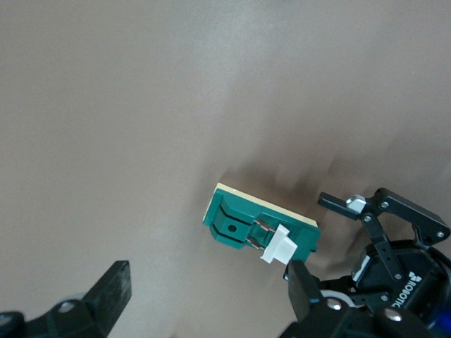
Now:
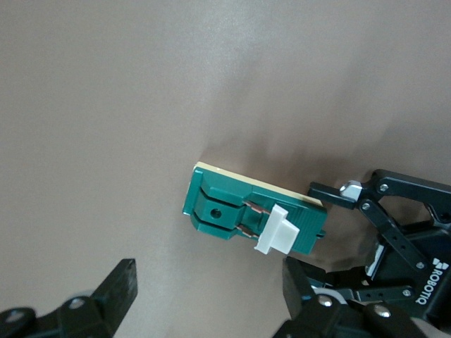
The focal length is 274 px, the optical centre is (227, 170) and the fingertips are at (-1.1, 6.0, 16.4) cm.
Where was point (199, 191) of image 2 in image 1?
[219, 208]
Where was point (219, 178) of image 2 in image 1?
[236, 199]
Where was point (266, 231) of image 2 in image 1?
[271, 245]
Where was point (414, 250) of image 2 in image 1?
[397, 262]
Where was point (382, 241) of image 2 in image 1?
[370, 252]
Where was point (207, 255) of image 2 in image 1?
[219, 259]
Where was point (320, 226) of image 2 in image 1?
[314, 243]
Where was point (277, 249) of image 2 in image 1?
[278, 260]
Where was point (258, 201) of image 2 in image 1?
[266, 220]
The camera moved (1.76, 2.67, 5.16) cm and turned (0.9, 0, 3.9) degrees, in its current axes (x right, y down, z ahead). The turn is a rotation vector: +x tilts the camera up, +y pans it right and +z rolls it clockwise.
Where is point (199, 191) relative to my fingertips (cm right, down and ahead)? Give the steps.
Same point in image 1: (219, 208)
Lens distortion: small
With the camera's turn undone = (219, 208) rotated by (-0.9, 0, -3.9) degrees = (222, 213)
Shift in x = 222 - 199 = 23 px
Pixels from centre = 222 - 227 = -5 px
Depth = (focal length · move right - pixels from centre · move ahead) / shift = (274 · 1.76 - (-5) · 5.16) / 23 = (482.24 - (-25.8)) / 23 = 508.04 / 23 = 22.1 cm
Right of the camera = (x - centre x) · depth / focal length = (199 - 227) · 22.1 / 274 = -2.3 cm
Down from the camera = (y - centre y) · depth / focal length = (191 - 170) · 22.1 / 274 = 1.7 cm
Offset = (right, down, depth) - fingertips = (-2.3, 1.7, 22.1) - (-1.1, 6.0, 16.4) = (-1.2, -4.3, 5.7) cm
Between the fingers? no
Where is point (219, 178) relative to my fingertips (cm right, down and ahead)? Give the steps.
Same point in image 1: (236, 199)
Lens distortion: small
With the camera's turn undone = (236, 199) rotated by (-0.9, 0, -3.9) degrees = (238, 203)
Shift in y = 203 - 178 = 25 px
Pixels from centre = 203 - 170 = 33 px
Depth = (focal length · move down - pixels from centre · move ahead) / shift = (274 · 2.67 - 33 · 5.16) / 25 = (731.58 - 170.28) / 25 = 561.3 / 25 = 22.5 cm
Right of the camera = (x - centre x) · depth / focal length = (219 - 227) · 22.5 / 274 = -0.7 cm
Down from the camera = (y - centre y) · depth / focal length = (178 - 170) · 22.5 / 274 = 0.7 cm
Offset = (right, down, depth) - fingertips = (-0.7, 0.7, 22.5) - (-1.1, 6.0, 16.4) = (0.4, -5.3, 6.1) cm
Between the fingers? no
